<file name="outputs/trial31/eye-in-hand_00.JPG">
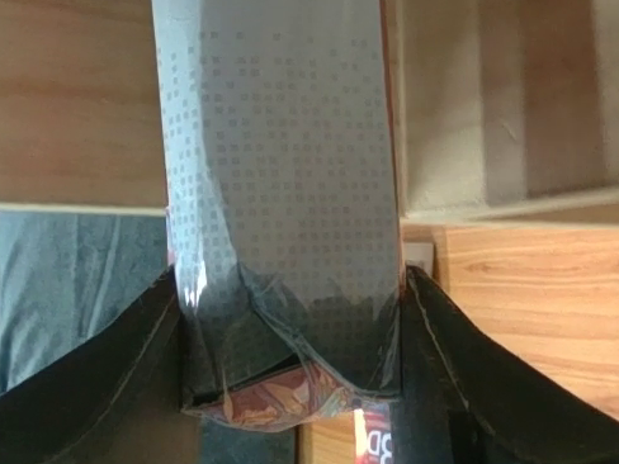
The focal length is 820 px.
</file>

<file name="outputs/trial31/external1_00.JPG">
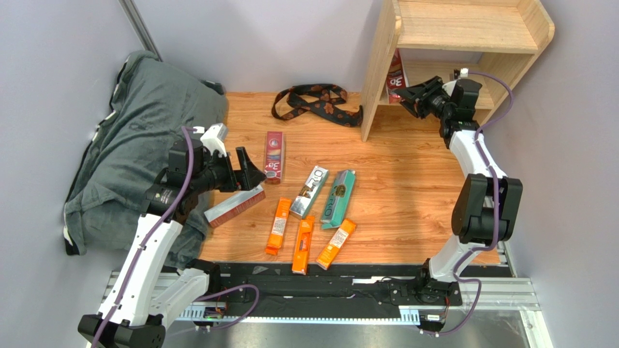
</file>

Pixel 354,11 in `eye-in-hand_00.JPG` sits 12.3 centimetres from the camera.
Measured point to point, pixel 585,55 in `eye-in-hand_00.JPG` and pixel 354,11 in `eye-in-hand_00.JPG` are 5.8 centimetres apart.
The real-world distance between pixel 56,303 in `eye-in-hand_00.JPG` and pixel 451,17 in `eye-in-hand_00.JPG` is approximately 66.0 centimetres.
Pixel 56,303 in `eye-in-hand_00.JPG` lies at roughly 78.2 centimetres from the camera.
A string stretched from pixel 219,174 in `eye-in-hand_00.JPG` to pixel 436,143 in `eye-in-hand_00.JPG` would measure 9.2 centimetres.
